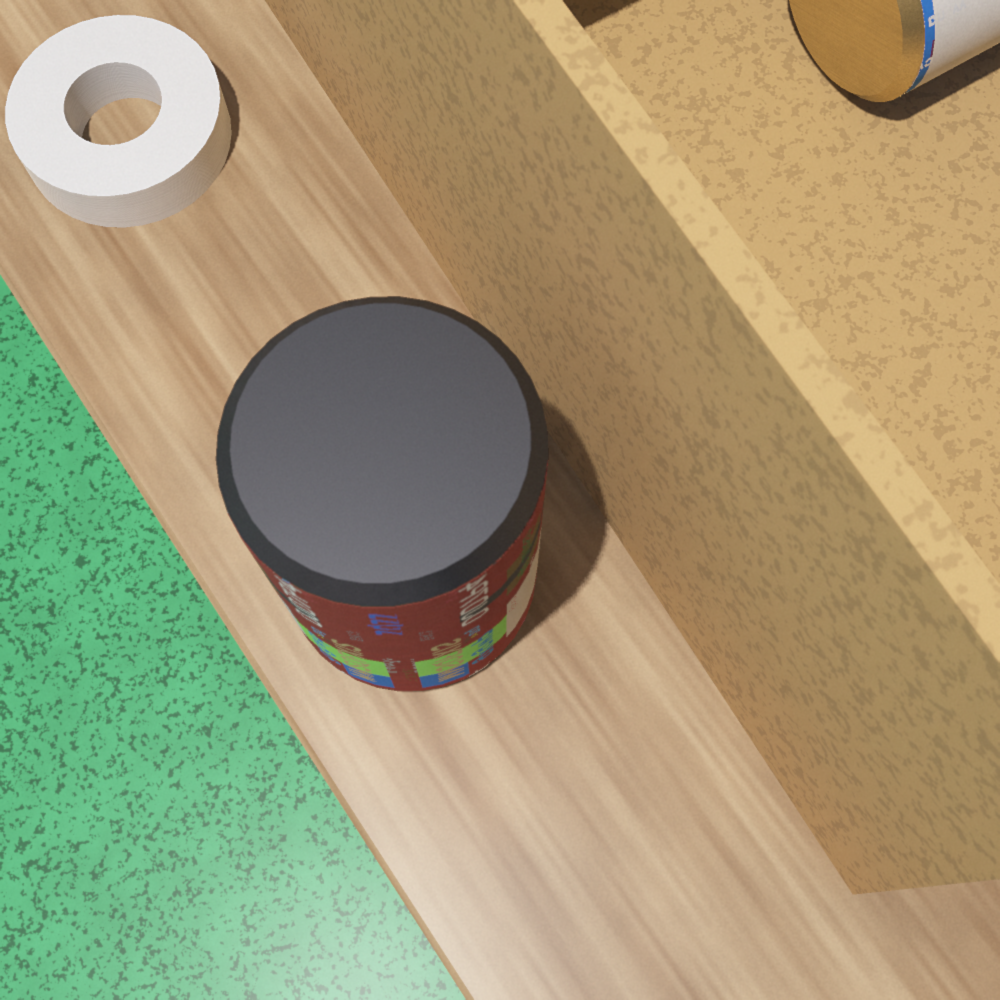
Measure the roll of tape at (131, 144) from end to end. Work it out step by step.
Actual size ≈ 7.2 cm
Edge pixels: (72, 26), (168, 216)
Size in pixels = √((168 - 72)² + (216 - 26)²) = 213 px
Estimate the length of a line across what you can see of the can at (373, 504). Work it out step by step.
Actual size ≈ 7.2 cm
Edge pixels: (266, 575), (538, 396)
Size in pixels = √((538 - 266)² + (575 - 396)²) = 326 px
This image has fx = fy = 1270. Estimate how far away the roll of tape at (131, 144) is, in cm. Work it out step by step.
Depth = focal length × actual size / size in pixels = 1270 × 7.2 / 213 = 42.9 cm
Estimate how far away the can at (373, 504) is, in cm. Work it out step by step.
Depth = focal length × actual size / size in pixels = 1270 × 7.2 / 326 = 28.0 cm
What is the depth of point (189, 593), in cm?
116.9
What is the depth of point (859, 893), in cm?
34.7
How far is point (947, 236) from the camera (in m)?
0.417
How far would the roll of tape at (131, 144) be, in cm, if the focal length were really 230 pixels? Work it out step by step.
Depth = focal length × actual size / size in pixels = 230 × 7.2 / 213 = 7.8 cm
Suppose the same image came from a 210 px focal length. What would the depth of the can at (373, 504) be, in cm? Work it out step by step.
Depth = focal length × actual size / size in pixels = 210 × 7.2 / 326 = 4.6 cm
